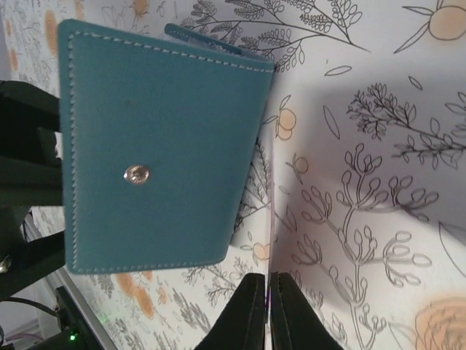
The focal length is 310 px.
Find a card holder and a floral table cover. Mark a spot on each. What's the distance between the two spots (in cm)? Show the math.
Card holder: pixel (164, 98), depth ≈ 11.3 cm
Floral table cover: pixel (406, 167), depth ≈ 10.5 cm
Gap across the image ≈ 8.7 cm
Depth gap = 11.3 − 10.5 = 0.8 cm
Distance = √(gap across the image² + depth gap²) = √(8.7² + 0.8²) = 8.7 cm
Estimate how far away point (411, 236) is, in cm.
10.8
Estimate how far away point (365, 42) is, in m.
0.106
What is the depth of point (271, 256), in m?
0.157
